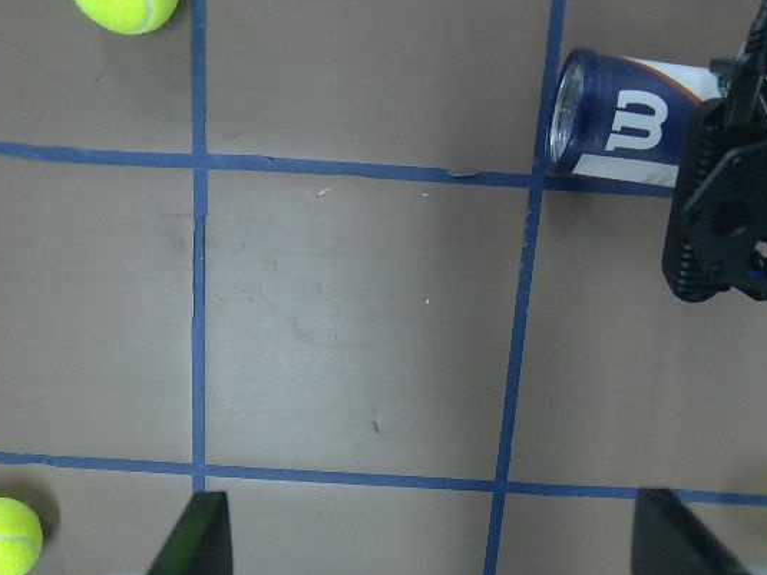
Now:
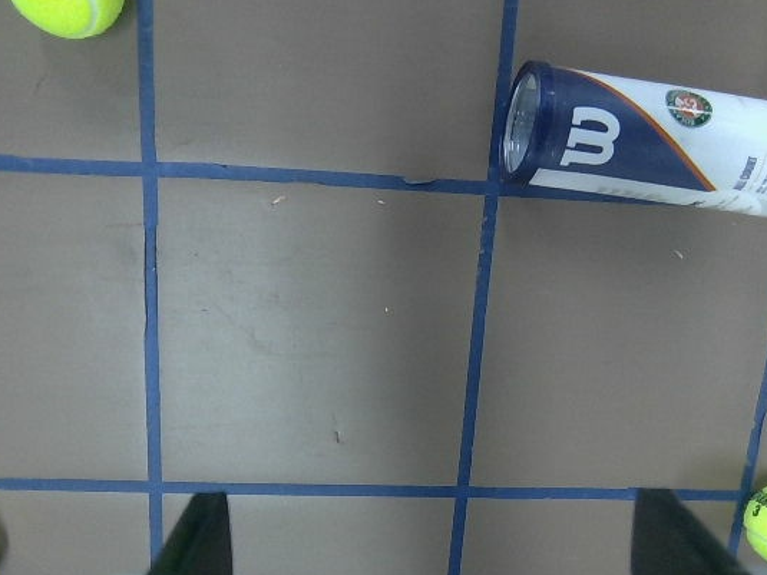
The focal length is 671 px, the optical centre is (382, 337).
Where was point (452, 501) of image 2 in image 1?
[489, 495]
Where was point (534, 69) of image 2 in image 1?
[579, 57]
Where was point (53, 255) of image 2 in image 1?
[108, 243]
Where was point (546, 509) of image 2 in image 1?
[586, 508]
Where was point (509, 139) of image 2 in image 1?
[555, 131]
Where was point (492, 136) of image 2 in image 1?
[538, 129]
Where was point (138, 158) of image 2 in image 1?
[189, 150]
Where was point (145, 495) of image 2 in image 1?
[189, 477]
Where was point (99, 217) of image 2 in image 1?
[151, 206]
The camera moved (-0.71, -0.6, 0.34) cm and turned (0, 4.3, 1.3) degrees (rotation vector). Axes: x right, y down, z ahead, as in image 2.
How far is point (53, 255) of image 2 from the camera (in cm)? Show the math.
Same point in image 1: (108, 243)
Lens distortion: small
Without the rotation = (108, 243) rotated by (0, -4.3, -1.3) degrees = (45, 247)
Shift in x = 45 − 53 = -8 px, too small to triangulate
Depth by eye ≈ 46.9 cm
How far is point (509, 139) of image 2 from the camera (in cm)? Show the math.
Same point in image 1: (555, 131)
Lens distortion: small
Without the rotation = (555, 131) rotated by (0, -4.3, -1.3) degrees = (498, 131)
Shift in x = 498 − 509 = -11 px
Pixels from centre = 498 − 382 = 116 px
Depth = (focal length × move right − pixels from centre × move ahead) ÷ shift = (671 × (-0.71) − 116 × 0.34) ÷ (-11) = (-476.41 − 39.44) ÷ (-11) = -515.85 ÷ (-11) = 46.9 cm
